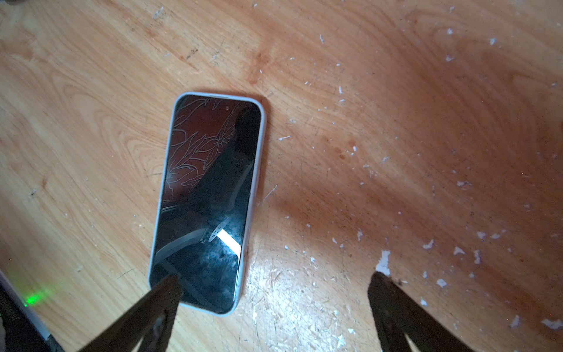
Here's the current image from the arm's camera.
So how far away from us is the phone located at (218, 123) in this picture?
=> 14.8 cm
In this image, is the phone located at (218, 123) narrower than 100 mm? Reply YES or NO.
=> YES
